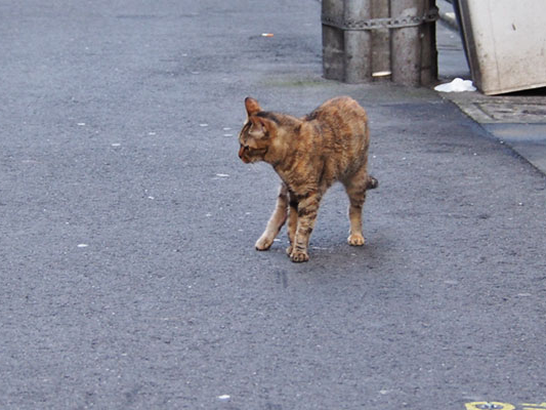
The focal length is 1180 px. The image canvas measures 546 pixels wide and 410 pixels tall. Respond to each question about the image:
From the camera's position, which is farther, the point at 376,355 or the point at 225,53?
the point at 225,53

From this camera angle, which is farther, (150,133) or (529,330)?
(150,133)

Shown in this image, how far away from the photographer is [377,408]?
4305mm

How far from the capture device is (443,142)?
8.95m

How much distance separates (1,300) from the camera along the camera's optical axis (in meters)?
5.51

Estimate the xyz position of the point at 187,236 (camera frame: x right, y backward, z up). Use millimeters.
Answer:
(-473, -6572, -174)

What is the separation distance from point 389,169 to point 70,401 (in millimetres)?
4196

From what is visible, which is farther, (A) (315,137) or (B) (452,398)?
(A) (315,137)

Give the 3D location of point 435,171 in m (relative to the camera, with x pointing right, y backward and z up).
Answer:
(1.12, -8.07, 0.23)

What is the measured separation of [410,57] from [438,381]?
685 centimetres

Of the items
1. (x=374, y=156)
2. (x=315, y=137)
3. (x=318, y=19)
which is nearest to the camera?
(x=315, y=137)

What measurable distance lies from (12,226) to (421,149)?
332 centimetres

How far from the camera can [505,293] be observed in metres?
5.60

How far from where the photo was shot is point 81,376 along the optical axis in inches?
181

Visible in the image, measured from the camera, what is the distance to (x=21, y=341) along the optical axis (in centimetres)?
498

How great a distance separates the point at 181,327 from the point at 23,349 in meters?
0.69

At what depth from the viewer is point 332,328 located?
5.13 meters

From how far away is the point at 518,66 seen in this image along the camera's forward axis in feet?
34.4

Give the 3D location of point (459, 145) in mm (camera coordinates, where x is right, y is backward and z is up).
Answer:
(1403, -8860, 451)

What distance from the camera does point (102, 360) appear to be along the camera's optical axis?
477 centimetres

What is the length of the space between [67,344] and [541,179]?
3.96m

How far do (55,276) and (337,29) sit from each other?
5.85 m

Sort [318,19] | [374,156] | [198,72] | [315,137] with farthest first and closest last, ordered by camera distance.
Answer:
[318,19] → [198,72] → [374,156] → [315,137]
